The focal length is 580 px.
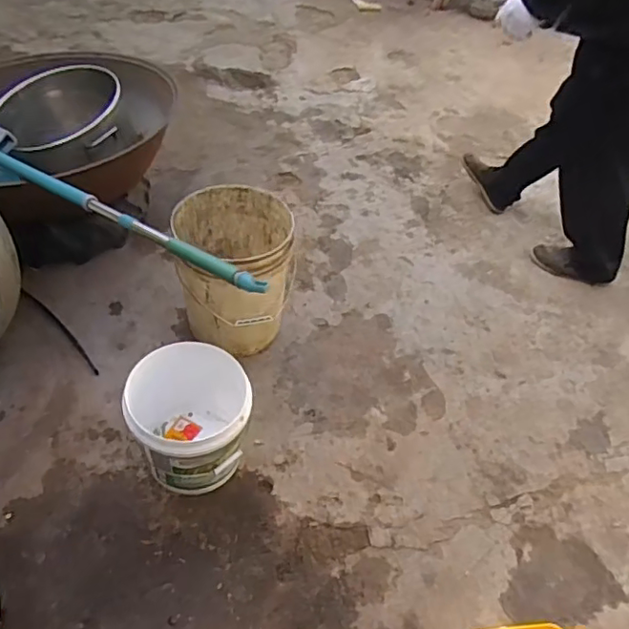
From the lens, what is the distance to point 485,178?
2.194 metres

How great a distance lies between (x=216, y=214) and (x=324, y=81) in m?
1.500

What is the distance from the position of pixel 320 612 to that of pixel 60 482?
2.164 feet

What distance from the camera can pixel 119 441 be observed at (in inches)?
54.58

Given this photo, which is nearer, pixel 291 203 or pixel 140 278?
pixel 140 278

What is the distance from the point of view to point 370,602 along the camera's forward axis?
3.914 feet

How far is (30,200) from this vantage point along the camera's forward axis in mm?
1607

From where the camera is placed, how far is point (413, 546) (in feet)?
4.212

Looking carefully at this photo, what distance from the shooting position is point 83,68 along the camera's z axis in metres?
1.711

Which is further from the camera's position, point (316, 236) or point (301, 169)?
point (301, 169)

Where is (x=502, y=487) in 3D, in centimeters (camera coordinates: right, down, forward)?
(45.6, 42.0, 141.7)

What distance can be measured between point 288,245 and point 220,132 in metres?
1.150

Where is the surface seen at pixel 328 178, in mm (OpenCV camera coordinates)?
(53, -522, 2245)

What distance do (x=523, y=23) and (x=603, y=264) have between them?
787mm

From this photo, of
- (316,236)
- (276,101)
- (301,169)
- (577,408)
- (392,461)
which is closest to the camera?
(392,461)

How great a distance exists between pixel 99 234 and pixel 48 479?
795 millimetres

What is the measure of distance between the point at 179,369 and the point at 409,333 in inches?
27.30

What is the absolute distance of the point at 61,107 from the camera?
178.5 centimetres

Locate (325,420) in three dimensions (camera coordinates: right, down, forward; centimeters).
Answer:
(2.9, 27.3, 149.0)

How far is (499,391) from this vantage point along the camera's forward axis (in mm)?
1616

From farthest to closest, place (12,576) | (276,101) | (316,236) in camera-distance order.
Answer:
(276,101)
(316,236)
(12,576)

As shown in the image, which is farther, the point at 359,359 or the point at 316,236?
the point at 316,236

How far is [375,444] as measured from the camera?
145.7 centimetres
